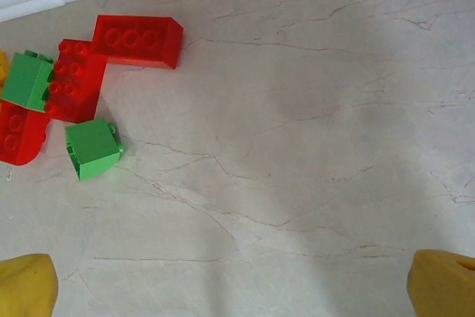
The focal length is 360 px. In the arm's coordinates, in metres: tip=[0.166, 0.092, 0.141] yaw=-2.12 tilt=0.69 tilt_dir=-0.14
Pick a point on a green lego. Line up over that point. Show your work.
Green lego: pixel (92, 148)
Spot straight below the gripper: (299, 228)
Error right in the image ≈ -0.138 m
Error up in the image ≈ 0.055 m
Image right, in the arm's axes = (cos(yaw), sin(yaw)) = (cos(-2.12), sin(-2.12)) = (-0.522, -0.853)
Image up, in the arm's axes = (-sin(yaw), cos(yaw)) = (0.853, -0.522)
Move = error right * image right + error up * image up = -0.138 * (-0.522, -0.853) + 0.055 * (0.853, -0.522) = (0.119, 0.089) m
Goal = tip + move = (0.166, 0.092) + (0.119, 0.089) = (0.285, 0.181) m
Length of the move = sqrt(0.119^2 + 0.089^2) = 0.149 m
Already lined up (within 0.02 m)? 0.149 >= 0.02, so no
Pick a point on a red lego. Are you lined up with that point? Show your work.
Red lego: pixel (137, 40)
Spot straight below the gripper: (299, 228)
Error right in the image ≈ -0.104 m
Error up in the image ≈ 0.130 m
Image right, in the arm's axes = (cos(yaw), sin(yaw)) = (cos(-2.12), sin(-2.12)) = (-0.522, -0.853)
Image up, in the arm's axes = (-sin(yaw), cos(yaw)) = (0.853, -0.522)
Move = error right * image right + error up * image up = -0.104 * (-0.522, -0.853) + 0.130 * (0.853, -0.522) = (0.165, 0.021) m
Goal = tip + move = (0.166, 0.092) + (0.165, 0.021) = (0.331, 0.113) m
Length of the move = sqrt(0.165^2 + 0.021^2) = 0.166 m
Lined up (within 0.02 m)? 0.166 >= 0.02, so no
